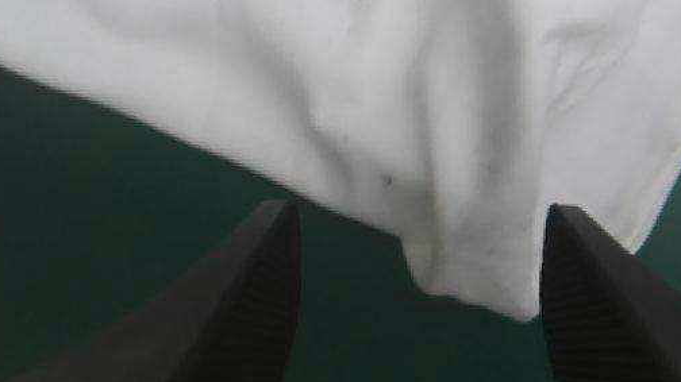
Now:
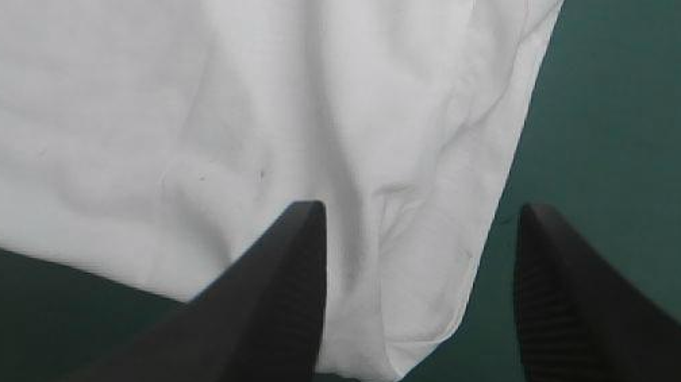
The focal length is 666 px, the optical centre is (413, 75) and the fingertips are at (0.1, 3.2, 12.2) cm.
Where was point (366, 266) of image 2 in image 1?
[521, 153]
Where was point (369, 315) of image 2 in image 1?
[513, 230]
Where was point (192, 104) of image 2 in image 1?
out of view
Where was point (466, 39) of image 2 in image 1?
out of view
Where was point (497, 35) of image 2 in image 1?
out of view
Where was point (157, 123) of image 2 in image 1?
out of view
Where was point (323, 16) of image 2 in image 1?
out of view
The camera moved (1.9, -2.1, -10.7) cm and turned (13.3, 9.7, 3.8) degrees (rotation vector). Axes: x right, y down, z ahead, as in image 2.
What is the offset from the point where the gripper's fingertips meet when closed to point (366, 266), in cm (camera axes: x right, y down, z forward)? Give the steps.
In image 1: (521, 153)
Lens distortion: small
With the camera's turn undone = (521, 153) rotated by (-13.3, -9.7, -3.8) degrees = (420, 311)
Parallax in x = 420 - 366 = 54 px
Pixels from centre = 420 - 413 = 7 px
Depth = (focal length * move right - pixels from centre * move ahead) / parallax = (666 * 1.9 - 7 * (-10.7)) / 54 = (1265.4 - (-74.9)) / 54 = 1340.3 / 54 = 24.8 cm
Right of the camera = (x - centre x) * depth / focal length = (366 - 413) * 24.8 / 666 = -1.8 cm
Down from the camera = (y - centre y) * depth / focal length = (266 - 75) * 24.8 / 666 = 7.1 cm
Offset = (right, down, depth) - fingertips = (-1.8, 7.1, 24.8) - (0.1, 3.2, 12.2) = (-1.9, 3.9, 12.6) cm
Is that point where the fingertips would close? no
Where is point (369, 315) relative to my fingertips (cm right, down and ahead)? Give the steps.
In image 1: (513, 230)
Lens distortion: small
With the camera's turn undone = (513, 230) rotated by (-13.3, -9.7, -3.8) degrees = (419, 399)
Parallax in y = 399 - 315 = 84 px
Pixels from centre = 399 - 75 = 324 px
Depth = (focal length * move down - pixels from centre * move ahead) / parallax = (666 * (-2.1) - 324 * (-10.7)) / 84 = (-1398.6 - (-3466.8)) / 84 = 2068.2 / 84 = 24.6 cm
Right of the camera = (x - centre x) * depth / focal length = (369 - 413) * 24.6 / 666 = -1.6 cm
Down from the camera = (y - centre y) * depth / focal length = (315 - 75) * 24.6 / 666 = 8.9 cm
Offset = (right, down, depth) - fingertips = (-1.6, 8.9, 24.6) - (0.1, 3.2, 12.2) = (-1.7, 5.7, 12.4) cm
Is that point where the fingertips would close? no
